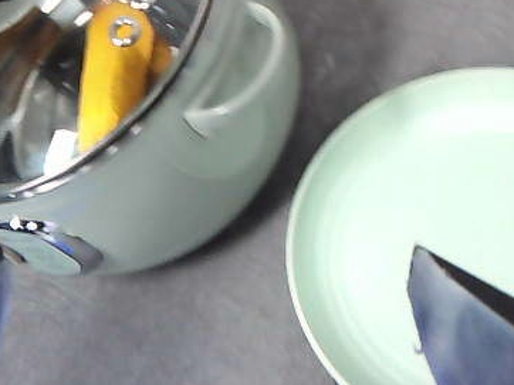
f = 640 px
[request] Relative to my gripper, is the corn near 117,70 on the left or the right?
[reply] left
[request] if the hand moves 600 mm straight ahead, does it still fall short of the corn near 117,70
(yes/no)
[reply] no
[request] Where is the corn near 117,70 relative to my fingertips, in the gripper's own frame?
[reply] 59 mm left, then 35 mm down, then 283 mm forward
